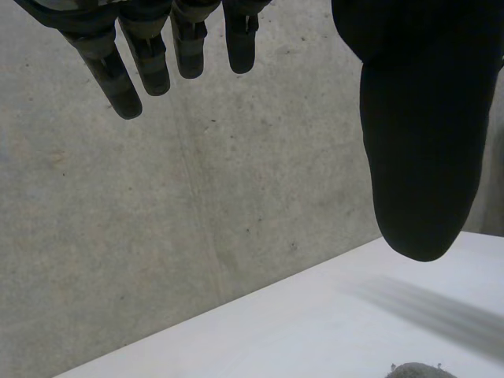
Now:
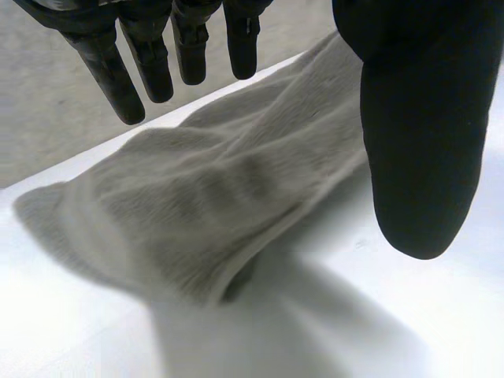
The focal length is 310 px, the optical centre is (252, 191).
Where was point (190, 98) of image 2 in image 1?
[235, 295]
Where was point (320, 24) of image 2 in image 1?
[356, 231]
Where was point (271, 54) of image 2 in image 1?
[311, 257]
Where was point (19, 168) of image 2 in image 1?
[65, 359]
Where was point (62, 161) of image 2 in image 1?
[106, 354]
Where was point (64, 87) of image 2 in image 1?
[129, 284]
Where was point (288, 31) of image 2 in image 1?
[328, 238]
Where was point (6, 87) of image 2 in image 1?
[81, 285]
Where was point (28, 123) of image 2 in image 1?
[88, 316]
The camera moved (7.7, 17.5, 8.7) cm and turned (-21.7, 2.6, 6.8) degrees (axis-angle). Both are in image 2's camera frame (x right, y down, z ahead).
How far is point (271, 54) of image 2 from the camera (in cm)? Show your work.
In image 1: (311, 257)
Lens distortion: small
Corrected for the turn = (311, 257) rotated by (21.7, -2.6, -6.8) degrees = (297, 132)
Disparity in y = 132 − 54 = 78 px
Pixels from centre = 132 − 191 = -59 px
Depth = (focal length × move down − pixels from centre × move ahead) / disparity = (310 × 17.5 − (-59) × 8.7) / 78 = (5425 − (-513.3)) / 78 = 5938.3 / 78 = 76.1 cm
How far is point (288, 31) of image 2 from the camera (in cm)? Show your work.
In image 1: (328, 238)
Lens distortion: small
Corrected for the turn = (328, 238) rotated by (21.7, -2.6, -6.8) degrees = (312, 111)
Disparity in y = 111 − 31 = 80 px
Pixels from centre = 111 − 191 = -80 px
Depth = (focal length × move down − pixels from centre × move ahead) / disparity = (310 × 17.5 − (-80) × 8.7) / 80 = (5425 − (-696)) / 80 = 6121 / 80 = 76.5 cm
